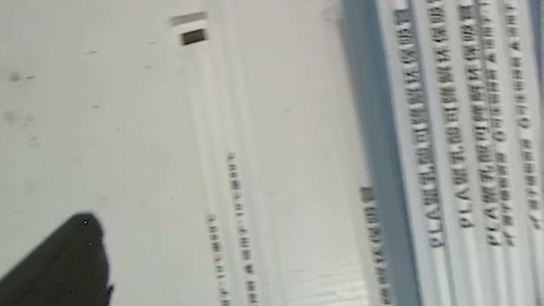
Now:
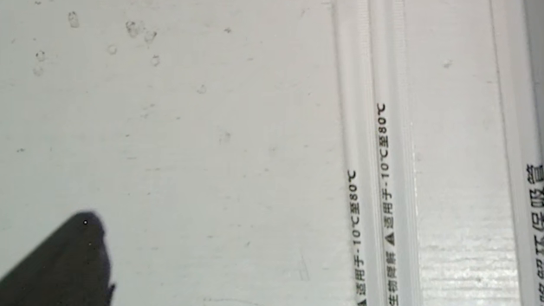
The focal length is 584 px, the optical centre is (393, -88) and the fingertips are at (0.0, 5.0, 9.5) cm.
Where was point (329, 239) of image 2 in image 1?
[199, 277]
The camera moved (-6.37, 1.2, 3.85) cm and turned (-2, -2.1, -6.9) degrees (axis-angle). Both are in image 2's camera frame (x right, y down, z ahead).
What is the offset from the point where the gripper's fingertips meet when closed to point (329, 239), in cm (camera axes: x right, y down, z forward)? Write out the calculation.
Match in image 1: (199, 277)
Lens distortion: small
With the camera's turn undone = (199, 277) rotated by (2, 2.1, 6.9) degrees = (186, 221)
Parallax in x = 186 − 329 = -143 px
Pixels from centre = 186 − 393 = -207 px
Depth = (focal length × move right − pixels from centre × move ahead) / parallax = (584 × (-6.37) − (-207) × 3.85) / (-143) = (-3720.08 − (-796.95)) / (-143) = -2923.13 / (-143) = 20.4 cm
Right of the camera ≈ -2.2 cm
Down from the camera ≈ 10.7 cm
From the fingertips = (right, down, depth) − fingertips = (-2.2, 10.7, 20.4) − (0.0, 5.0, 9.5) = (-2.2, 5.7, 10.9) cm
Between the fingers? no
